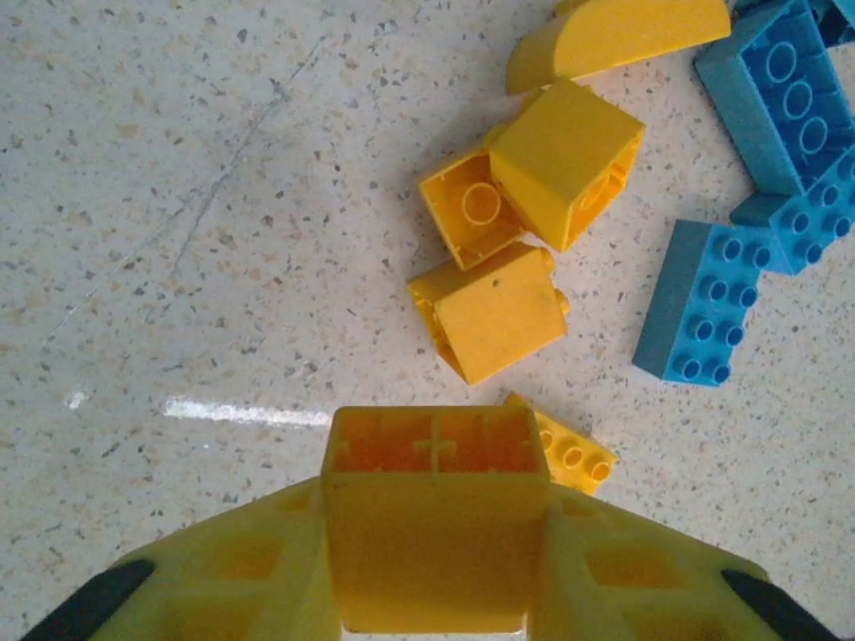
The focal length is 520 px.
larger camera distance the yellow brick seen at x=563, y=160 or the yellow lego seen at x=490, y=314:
The yellow lego
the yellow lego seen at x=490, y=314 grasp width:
3.3 cm
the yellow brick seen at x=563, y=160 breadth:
3.8 cm
